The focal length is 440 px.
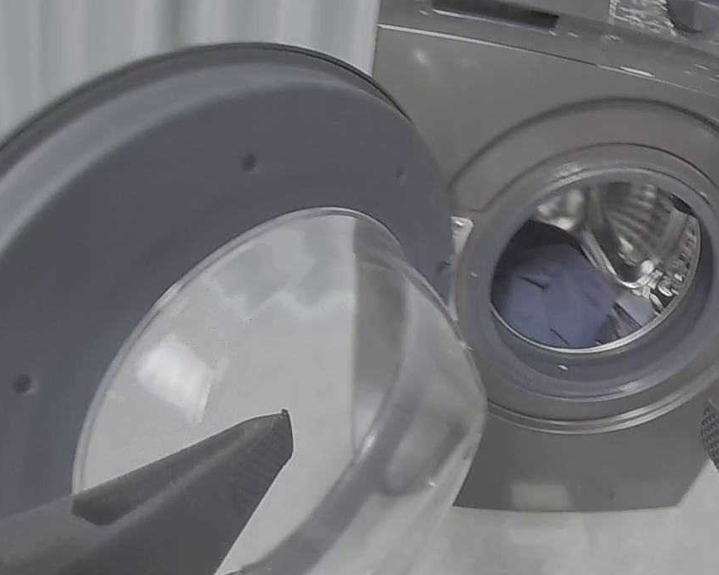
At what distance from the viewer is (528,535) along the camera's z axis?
67.7 centimetres

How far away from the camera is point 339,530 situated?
0.394 metres

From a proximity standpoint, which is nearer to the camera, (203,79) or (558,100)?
(203,79)

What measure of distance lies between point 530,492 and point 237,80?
0.716m

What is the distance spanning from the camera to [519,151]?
15.82 inches

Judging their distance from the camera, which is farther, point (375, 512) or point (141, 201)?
point (375, 512)

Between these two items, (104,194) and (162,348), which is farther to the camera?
(162,348)

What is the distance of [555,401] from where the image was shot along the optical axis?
0.552m

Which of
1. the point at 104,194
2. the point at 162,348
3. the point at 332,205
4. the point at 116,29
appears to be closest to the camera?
the point at 104,194

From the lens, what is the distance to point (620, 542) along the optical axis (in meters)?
0.636

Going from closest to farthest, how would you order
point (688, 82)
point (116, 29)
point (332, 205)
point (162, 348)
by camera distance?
point (162, 348) → point (332, 205) → point (688, 82) → point (116, 29)

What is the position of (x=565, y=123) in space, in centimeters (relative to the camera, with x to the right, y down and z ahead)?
(19.7, -15.9, 37.5)

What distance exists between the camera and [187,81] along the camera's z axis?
0.166 meters

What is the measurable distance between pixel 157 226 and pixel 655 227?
0.813 m

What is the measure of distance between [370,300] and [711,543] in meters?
0.809

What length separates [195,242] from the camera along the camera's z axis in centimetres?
19.6

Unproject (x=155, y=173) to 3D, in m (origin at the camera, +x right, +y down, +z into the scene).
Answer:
(-0.080, -0.040, 0.165)

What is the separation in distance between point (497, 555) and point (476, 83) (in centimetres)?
70.3

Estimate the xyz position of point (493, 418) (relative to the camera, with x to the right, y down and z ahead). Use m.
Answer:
(0.174, 0.185, 0.583)

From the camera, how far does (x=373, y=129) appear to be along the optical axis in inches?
10.10

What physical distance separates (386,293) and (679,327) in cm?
43.6

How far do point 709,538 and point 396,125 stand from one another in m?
0.895

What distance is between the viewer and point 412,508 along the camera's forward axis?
37.8cm
